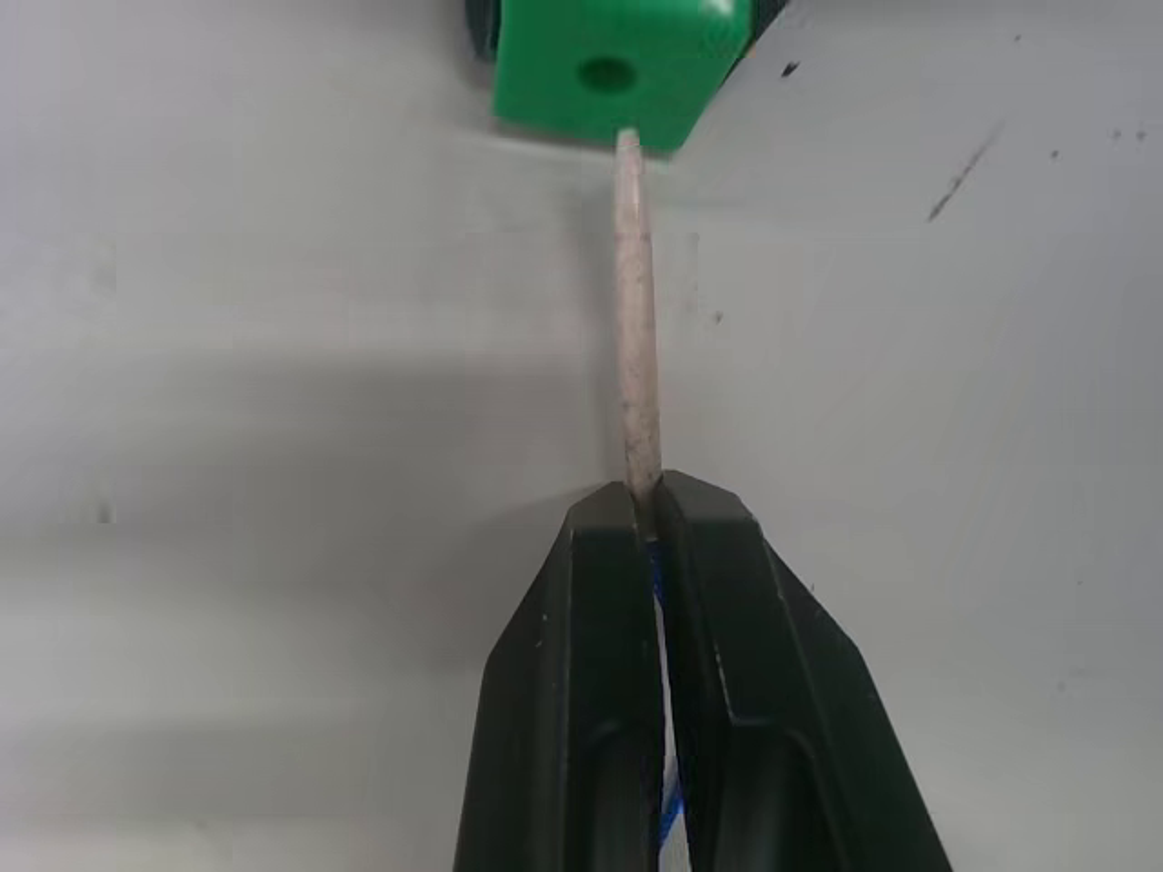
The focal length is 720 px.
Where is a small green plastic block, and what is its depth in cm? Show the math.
Location: (587, 68)
Opposite edges: (497, 76), (724, 76)
Span in pixels = 724 − 497 = 227 px
Actual span ≈ 2.8 cm
Depth = focal length × actual span ÷ span in pixels = 720 × 2.8 ÷ 227 = 8.9 cm
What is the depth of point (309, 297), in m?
0.100
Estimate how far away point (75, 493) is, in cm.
9.6
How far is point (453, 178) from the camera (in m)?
0.104
